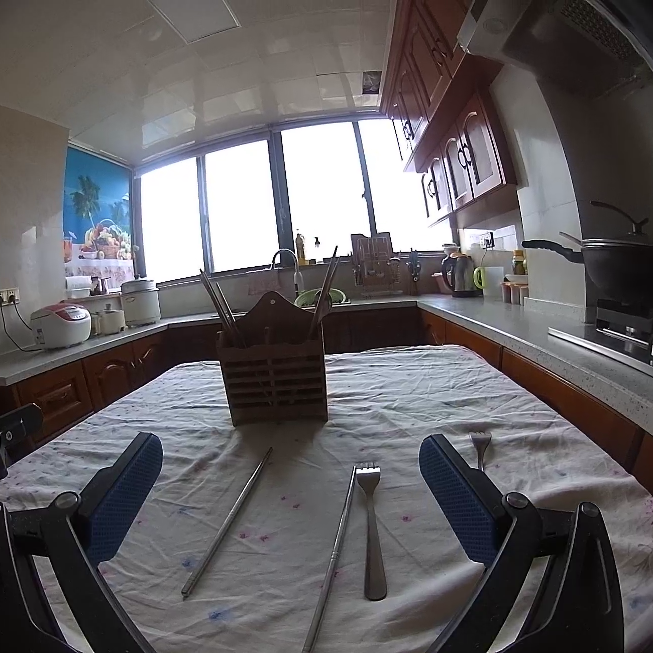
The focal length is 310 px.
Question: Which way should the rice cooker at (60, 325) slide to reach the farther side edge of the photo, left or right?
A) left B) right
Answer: B) right

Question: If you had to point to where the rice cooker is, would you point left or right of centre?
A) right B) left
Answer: B) left

